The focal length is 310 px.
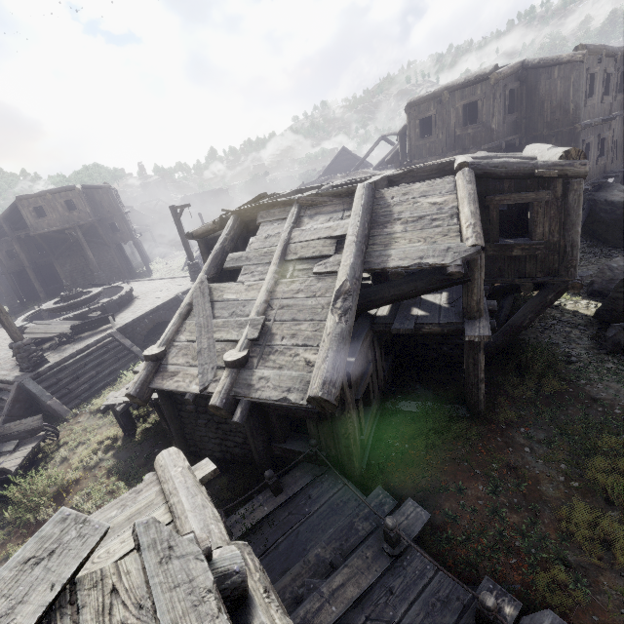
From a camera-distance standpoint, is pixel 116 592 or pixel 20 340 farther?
pixel 20 340

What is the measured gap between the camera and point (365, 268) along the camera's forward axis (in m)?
6.91

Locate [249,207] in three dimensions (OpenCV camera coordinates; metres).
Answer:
(-2.05, -3.42, 10.18)

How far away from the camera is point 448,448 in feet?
23.6

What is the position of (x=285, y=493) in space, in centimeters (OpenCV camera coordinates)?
(-57, 385, 661)

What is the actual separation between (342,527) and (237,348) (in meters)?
4.07

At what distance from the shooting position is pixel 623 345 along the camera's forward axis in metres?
8.83

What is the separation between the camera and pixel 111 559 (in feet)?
10.6

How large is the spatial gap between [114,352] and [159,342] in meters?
8.14

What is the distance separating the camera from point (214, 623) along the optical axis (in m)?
1.98

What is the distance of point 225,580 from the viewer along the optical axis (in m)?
2.36

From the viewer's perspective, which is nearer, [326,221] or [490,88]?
[326,221]

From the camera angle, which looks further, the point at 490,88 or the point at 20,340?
the point at 490,88

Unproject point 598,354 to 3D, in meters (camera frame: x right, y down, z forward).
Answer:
(8.31, 1.23, 9.06)

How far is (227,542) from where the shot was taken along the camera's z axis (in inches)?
117

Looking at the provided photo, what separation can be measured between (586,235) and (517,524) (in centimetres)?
1917

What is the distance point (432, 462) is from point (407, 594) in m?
2.78

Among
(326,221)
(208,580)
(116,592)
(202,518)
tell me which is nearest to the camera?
(116,592)

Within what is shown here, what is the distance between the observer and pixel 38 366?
41.3ft

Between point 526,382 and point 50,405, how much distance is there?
15.9m

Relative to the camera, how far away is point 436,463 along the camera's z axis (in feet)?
22.9

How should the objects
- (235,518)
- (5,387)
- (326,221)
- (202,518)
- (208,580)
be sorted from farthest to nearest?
(5,387), (326,221), (235,518), (202,518), (208,580)

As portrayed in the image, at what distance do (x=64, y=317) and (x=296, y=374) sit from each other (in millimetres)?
16194
